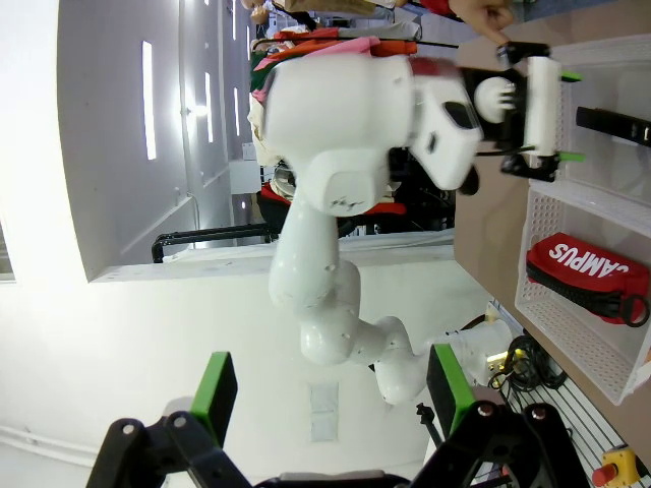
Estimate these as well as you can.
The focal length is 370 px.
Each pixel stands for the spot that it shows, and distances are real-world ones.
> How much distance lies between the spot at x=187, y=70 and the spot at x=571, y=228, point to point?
4.14 metres
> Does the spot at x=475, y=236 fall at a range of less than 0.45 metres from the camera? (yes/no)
no
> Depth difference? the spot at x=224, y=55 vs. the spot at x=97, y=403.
3.12 metres
